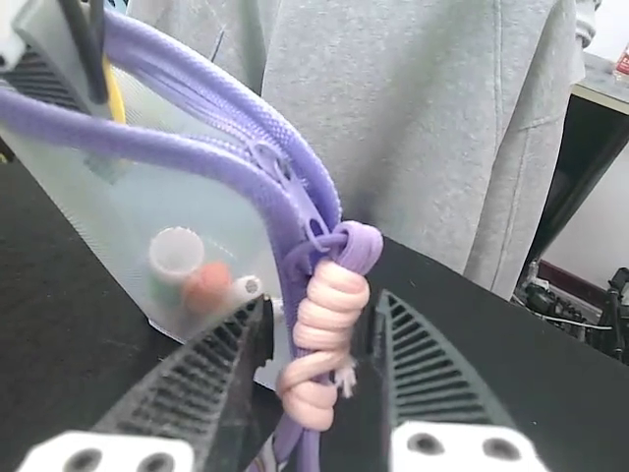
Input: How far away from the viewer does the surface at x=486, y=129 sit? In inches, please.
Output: 15.9 inches
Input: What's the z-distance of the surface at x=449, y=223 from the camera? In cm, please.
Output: 44.0 centimeters
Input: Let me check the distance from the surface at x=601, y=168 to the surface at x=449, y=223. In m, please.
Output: 1.270 meters
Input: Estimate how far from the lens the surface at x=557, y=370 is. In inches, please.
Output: 12.9 inches
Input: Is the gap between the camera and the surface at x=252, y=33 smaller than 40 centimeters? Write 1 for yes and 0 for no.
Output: 0
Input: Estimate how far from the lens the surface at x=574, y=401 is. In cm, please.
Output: 31.0 centimeters
